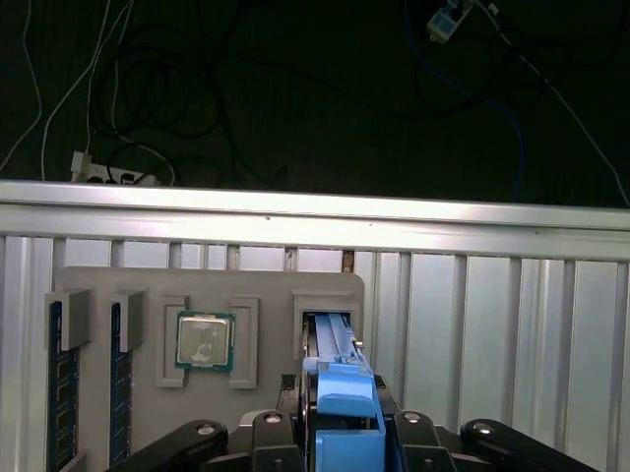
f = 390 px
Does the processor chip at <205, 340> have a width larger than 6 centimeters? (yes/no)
No
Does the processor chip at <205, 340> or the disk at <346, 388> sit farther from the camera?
processor chip
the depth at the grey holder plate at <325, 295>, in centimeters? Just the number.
25.3
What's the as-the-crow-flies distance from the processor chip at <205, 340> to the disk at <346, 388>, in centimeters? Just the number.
15.5
